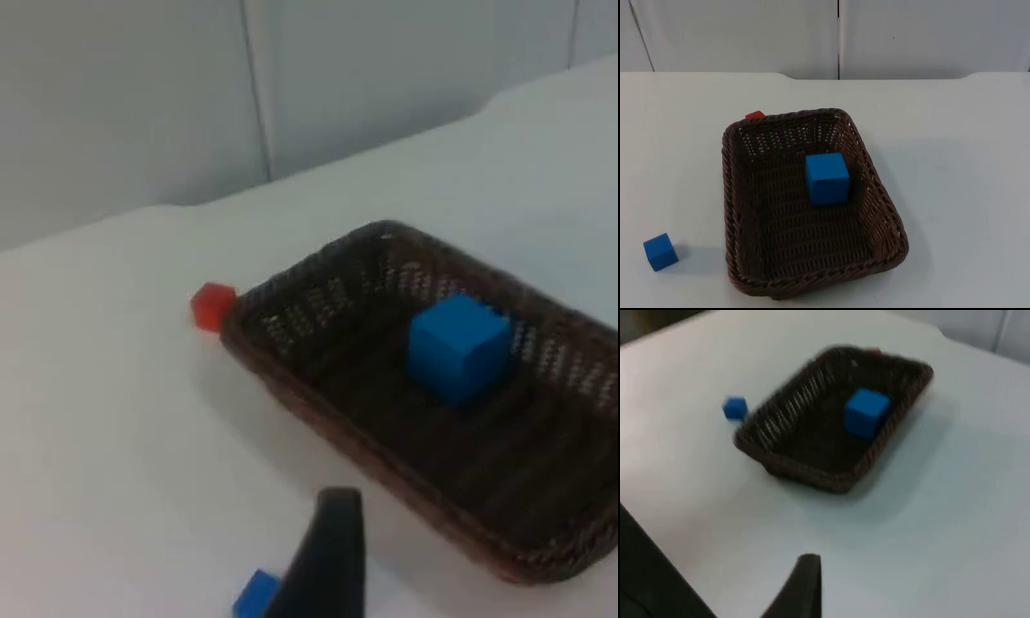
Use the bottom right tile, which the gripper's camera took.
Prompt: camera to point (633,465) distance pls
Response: ~57.9 cm

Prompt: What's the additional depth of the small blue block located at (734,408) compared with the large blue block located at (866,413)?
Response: ~9.3 cm

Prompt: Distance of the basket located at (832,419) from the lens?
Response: ~61.4 cm

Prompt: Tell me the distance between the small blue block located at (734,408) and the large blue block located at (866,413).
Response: ~22.3 cm

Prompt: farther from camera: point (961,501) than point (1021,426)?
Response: no

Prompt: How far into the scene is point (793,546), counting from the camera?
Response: ~46.3 cm

